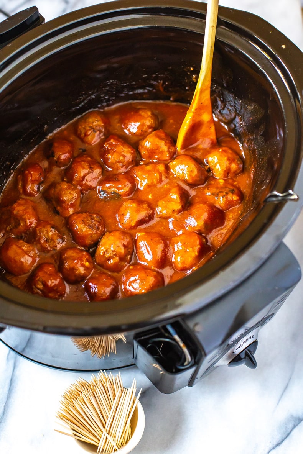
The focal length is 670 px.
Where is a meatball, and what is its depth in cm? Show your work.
Position in the image: (198, 219)
Edges: (169, 225), (224, 215)
Apparent size = sqrt((224 - 169)**2 + (225 - 215)**2) = 56 px
Real size ~ 4.0 cm
Distance = focal length * real size / apparent size = 670 * 4.0 / 56 = 47.9 cm
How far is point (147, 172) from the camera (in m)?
0.503
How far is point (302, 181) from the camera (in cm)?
39.3
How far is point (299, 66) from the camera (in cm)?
43.2
